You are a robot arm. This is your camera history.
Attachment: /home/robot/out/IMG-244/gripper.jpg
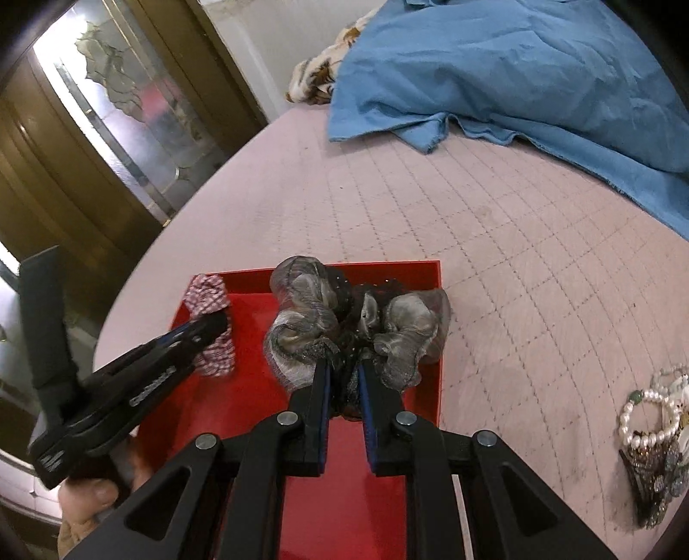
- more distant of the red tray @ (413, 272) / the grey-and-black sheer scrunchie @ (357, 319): the red tray
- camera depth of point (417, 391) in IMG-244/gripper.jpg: 16.0 cm
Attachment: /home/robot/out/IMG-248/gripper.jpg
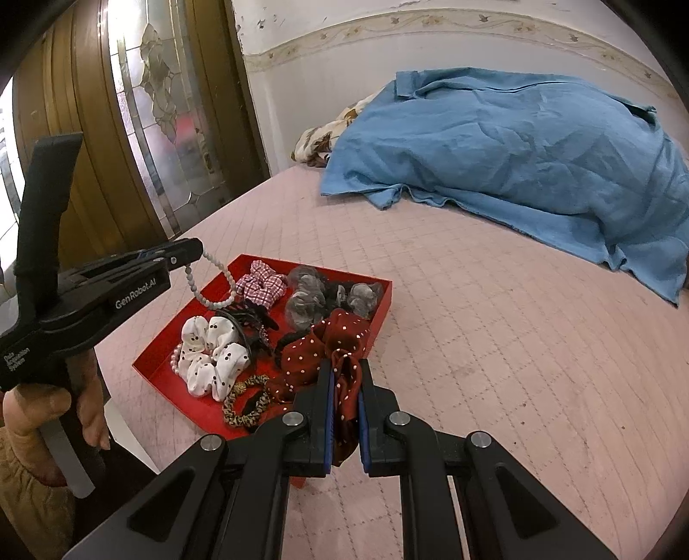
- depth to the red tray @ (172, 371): 26.9 cm
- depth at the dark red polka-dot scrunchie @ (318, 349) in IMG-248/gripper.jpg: 12.6 cm
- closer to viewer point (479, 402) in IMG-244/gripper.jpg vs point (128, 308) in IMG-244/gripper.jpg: point (479, 402) in IMG-244/gripper.jpg
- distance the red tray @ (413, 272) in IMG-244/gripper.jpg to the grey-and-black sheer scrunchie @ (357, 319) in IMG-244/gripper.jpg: 7.5 cm
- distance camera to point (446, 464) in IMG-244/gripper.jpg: 5.5 cm
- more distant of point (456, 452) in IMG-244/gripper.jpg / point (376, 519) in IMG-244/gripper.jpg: point (376, 519) in IMG-244/gripper.jpg
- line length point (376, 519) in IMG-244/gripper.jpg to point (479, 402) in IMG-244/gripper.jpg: 10.0 cm
